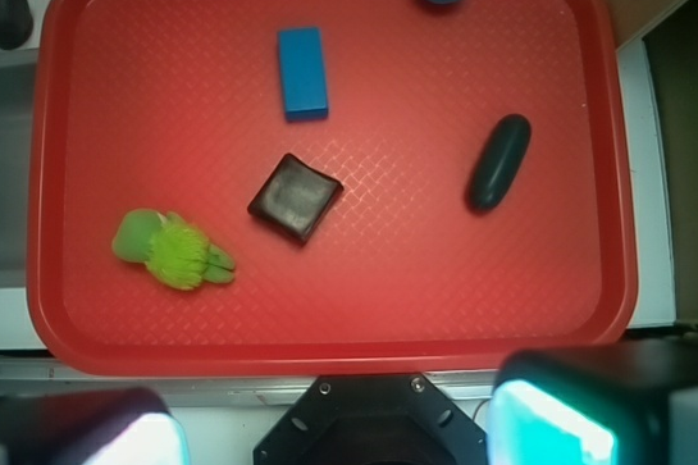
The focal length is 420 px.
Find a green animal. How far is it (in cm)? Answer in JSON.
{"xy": [167, 249], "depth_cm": 24.4}
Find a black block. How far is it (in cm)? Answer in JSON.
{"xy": [295, 197], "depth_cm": 26.3}
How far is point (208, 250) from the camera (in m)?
0.255
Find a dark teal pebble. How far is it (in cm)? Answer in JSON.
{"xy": [497, 164], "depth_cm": 27.1}
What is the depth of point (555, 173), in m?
0.291
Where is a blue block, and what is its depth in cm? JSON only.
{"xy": [301, 74], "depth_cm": 27.6}
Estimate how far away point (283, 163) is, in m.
0.265
